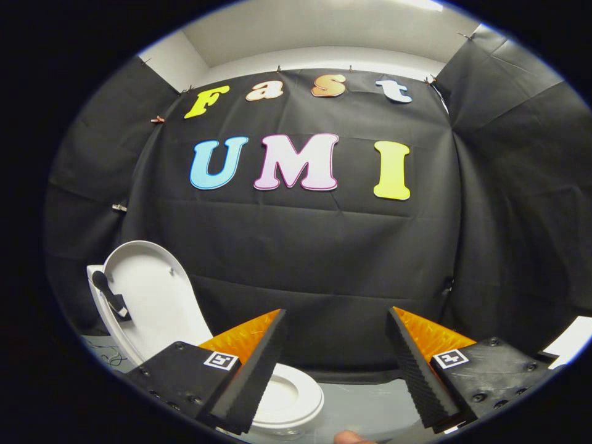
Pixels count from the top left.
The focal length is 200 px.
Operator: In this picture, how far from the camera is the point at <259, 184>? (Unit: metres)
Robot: About 0.867 m
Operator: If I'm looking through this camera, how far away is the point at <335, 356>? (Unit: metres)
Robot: About 0.648 m
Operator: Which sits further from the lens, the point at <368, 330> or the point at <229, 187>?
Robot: The point at <229, 187>
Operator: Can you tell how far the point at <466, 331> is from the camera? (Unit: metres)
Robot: About 0.486 m
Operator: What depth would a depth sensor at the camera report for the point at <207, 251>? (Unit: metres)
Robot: About 0.840 m
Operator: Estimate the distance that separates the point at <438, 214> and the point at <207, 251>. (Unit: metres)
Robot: About 1.023 m
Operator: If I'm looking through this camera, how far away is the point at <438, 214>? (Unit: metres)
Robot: About 0.702 m
